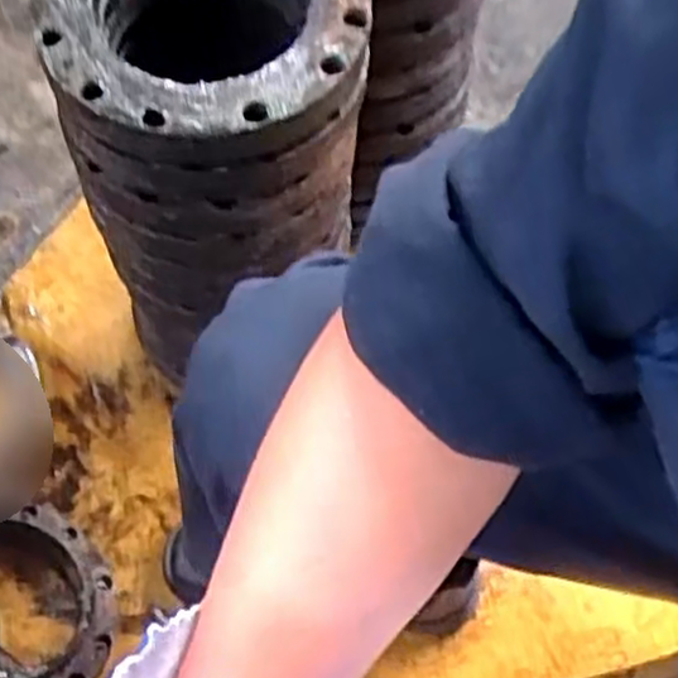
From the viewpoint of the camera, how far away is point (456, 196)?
0.933 feet

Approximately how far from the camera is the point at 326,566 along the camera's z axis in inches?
11.55

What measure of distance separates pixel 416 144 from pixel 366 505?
54.8 cm

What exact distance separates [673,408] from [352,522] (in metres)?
0.104

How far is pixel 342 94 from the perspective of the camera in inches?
20.98

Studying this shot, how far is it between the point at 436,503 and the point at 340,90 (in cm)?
30.5

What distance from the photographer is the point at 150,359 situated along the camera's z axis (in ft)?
2.877

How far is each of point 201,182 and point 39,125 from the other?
55.1 centimetres

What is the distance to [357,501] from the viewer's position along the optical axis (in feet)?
0.959

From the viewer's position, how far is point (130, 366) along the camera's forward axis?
0.888 metres

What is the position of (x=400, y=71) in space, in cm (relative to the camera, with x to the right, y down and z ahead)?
(4.8, -20.8, 70.0)

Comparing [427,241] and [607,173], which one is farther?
[427,241]

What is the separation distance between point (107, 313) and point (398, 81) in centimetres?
38.0

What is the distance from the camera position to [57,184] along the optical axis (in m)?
0.987

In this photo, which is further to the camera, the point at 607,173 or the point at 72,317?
the point at 72,317

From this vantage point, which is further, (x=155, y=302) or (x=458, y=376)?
(x=155, y=302)

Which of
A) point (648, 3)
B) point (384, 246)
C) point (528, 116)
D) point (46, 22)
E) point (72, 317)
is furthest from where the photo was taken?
point (72, 317)

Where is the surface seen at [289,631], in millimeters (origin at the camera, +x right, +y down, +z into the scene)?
(-16, 94, 293)

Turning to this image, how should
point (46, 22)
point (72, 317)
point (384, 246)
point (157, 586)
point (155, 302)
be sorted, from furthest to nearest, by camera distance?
point (72, 317) → point (157, 586) → point (155, 302) → point (46, 22) → point (384, 246)

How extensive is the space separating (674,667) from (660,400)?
37.6 centimetres

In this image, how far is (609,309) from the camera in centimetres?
26.9

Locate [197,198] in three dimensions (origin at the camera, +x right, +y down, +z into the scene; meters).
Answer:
(-0.088, -0.087, 0.556)

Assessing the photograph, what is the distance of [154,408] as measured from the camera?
0.871 metres
